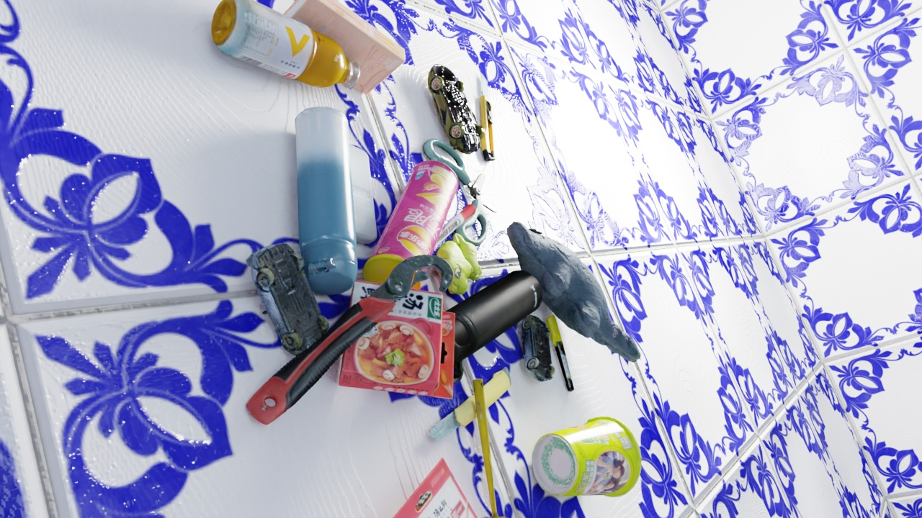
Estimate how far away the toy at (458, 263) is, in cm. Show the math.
Edges: (447, 240), (465, 293)
True size across the view ≈ 7.8 cm
Size in the image = √((465 − 447)² + (293 − 240)²) = 56 px
Focal length ≈ 660 px
Depth = focal length × true size / size in the image = 660 × 7.8 / 56 = 91.9 cm
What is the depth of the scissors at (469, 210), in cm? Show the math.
Edges: (427, 140), (440, 245)
True size across the view ≈ 16.3 cm
Size in the image = √((440 − 427)² + (245 − 140)²) = 106 px
Depth = focal length × true size / size in the image = 660 × 16.3 / 106 = 101.5 cm
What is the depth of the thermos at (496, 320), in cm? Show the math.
Edges: (454, 362), (540, 285)
True size across the view ≈ 15.6 cm
Size in the image = √((540 − 454)² + (362 − 285)²) = 115 px
Depth = focal length × true size / size in the image = 660 × 15.6 / 115 = 89.5 cm
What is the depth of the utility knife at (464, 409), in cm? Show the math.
Edges: (434, 440), (510, 375)
True size across the view ≈ 12.7 cm
Size in the image = √((510 − 434)² + (440 − 375)²) = 100 px
Depth = focal length × true size / size in the image = 660 × 12.7 / 100 = 83.8 cm
